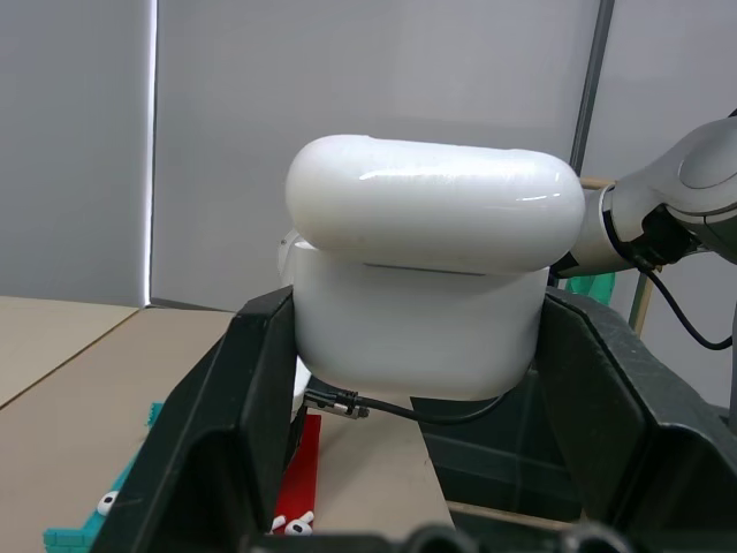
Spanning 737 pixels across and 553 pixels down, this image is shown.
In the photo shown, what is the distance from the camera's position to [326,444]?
1.262 ft

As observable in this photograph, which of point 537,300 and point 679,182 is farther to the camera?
point 679,182

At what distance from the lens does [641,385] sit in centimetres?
6.2

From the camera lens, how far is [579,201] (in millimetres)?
76

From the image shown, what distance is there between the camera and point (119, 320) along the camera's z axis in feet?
1.96

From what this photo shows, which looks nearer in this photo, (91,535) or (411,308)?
(411,308)

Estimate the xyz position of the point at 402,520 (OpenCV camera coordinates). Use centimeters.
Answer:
(2.2, 16.3, 30.5)

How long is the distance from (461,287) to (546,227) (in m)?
0.02

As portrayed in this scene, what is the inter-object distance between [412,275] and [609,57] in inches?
47.00

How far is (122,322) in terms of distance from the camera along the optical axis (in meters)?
0.60

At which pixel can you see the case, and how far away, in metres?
(426, 278), 0.085 metres

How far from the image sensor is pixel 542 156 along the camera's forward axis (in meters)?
0.08

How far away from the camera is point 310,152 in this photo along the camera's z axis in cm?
7.7

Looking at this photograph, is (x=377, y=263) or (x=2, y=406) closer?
(x=377, y=263)

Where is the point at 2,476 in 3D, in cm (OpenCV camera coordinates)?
(-24.8, 13.3, 30.3)

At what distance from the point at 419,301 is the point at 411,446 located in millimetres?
339

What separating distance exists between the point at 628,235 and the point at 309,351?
0.31 meters

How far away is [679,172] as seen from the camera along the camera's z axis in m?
0.29
